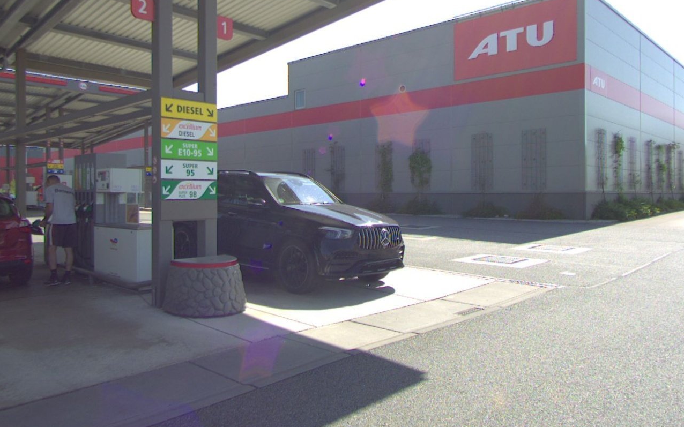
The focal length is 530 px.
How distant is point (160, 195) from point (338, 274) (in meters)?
2.59

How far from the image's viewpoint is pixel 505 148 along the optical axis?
24.5 m

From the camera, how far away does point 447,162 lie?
26.5m

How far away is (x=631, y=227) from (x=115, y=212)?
17.5 metres

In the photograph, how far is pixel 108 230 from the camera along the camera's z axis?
25.8 feet

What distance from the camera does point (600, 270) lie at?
10.3 meters

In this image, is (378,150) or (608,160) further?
(378,150)

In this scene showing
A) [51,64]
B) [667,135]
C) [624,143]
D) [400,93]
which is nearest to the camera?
[51,64]

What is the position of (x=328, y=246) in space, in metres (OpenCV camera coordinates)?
(-0.20, 0.43, 7.39)

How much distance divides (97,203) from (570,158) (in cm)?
1978

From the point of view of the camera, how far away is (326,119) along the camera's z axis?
3157cm

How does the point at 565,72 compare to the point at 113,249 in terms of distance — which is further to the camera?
the point at 565,72

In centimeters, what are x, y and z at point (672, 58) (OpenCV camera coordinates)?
(1956, -896, 3337)

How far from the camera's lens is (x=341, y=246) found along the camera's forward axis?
7361mm

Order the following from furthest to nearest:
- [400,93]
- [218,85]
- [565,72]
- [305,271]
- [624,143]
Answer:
[400,93], [624,143], [565,72], [305,271], [218,85]

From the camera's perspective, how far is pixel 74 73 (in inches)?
568

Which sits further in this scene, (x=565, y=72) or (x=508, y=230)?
(x=565, y=72)

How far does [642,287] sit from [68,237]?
28.7 ft

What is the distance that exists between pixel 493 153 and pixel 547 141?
7.76 feet

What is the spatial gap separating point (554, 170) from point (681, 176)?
56.3 ft

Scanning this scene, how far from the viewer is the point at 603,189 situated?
2366cm

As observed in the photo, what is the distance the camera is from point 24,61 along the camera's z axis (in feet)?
44.1

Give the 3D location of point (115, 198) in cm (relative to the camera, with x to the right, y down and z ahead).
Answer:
(-370, -23, 838)
